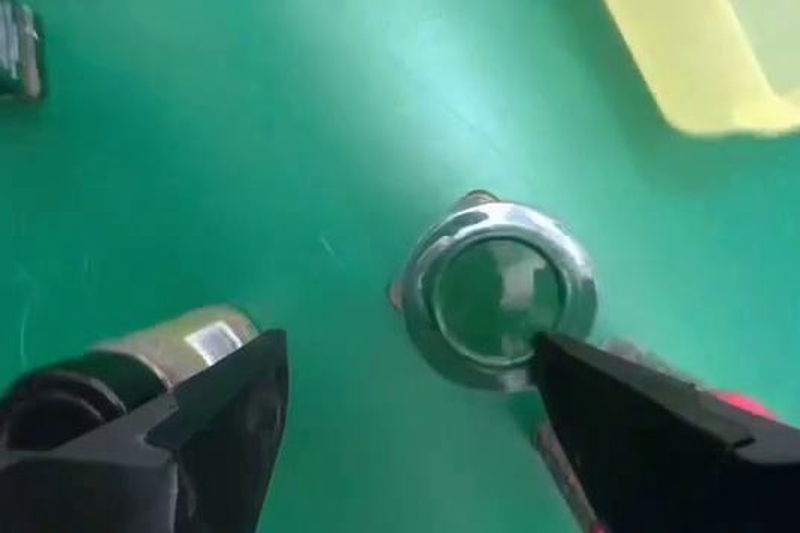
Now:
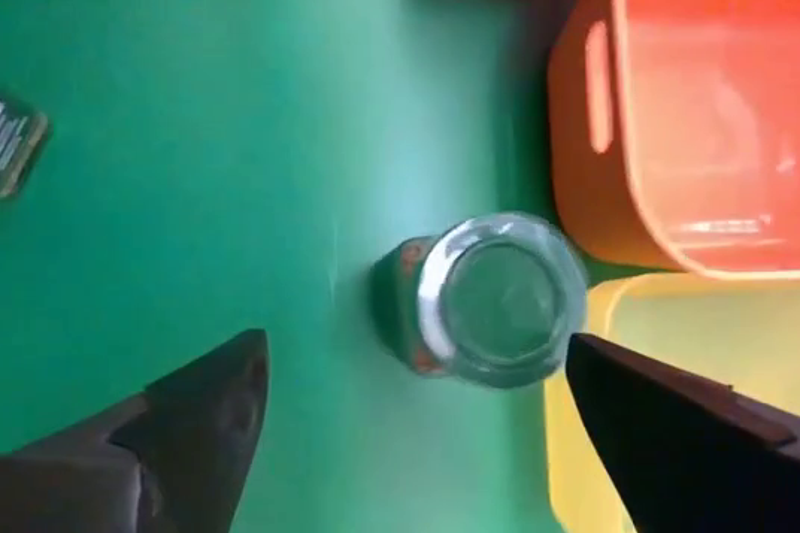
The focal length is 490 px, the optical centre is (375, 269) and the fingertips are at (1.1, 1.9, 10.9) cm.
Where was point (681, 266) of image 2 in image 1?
out of view
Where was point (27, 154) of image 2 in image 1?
[32, 47]
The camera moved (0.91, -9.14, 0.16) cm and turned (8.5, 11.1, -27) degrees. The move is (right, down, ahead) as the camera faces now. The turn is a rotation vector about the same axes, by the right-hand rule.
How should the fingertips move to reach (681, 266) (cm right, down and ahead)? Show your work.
Same point in image 1: out of view, so can't triangulate
Estimated depth ≈ 15.4 cm
Right of the camera = (x − centre x) × depth / focal length = (681 − 375) × 15.4 / 490 = 9.6 cm
Down from the camera = (y − centre y) × depth / focal length = (266 − 269) × 15.4 / 490 = -0.1 cm
From the fingertips = (right, down, depth) − fingertips = (9.6, -0.1, 15.4) − (1.1, 1.9, 10.9) = (8.5, -2.0, 4.5) cm
If I closed now, would that point be between the fingertips? no
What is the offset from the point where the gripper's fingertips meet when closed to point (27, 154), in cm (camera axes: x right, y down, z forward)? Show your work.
Same point in image 1: (32, 47)
Lens distortion: small
Corrected for the turn = (32, 47) rotated by (-8.5, -11.1, 27) degrees = (48, -54)
Shift in y = -54 − 154 = -208 px
Pixels from centre = -54 − 269 = -323 px
Depth = (focal length × move down − pixels from centre × move ahead) / shift = (490 × (-9.14) − (-323) × 0.16) / (-208) = (-4478.6 − (-51.68)) / (-208) = -4426.92 / (-208) = 21.3 cm
Right of the camera ≈ -15.3 cm
Down from the camera ≈ -5.0 cm
From the fingertips = (right, down, depth) − fingertips = (-15.3, -5.0, 21.3) − (1.1, 1.9, 10.9) = (-16.4, -6.9, 10.4) cm
If I closed now, would that point be between the fingertips? no
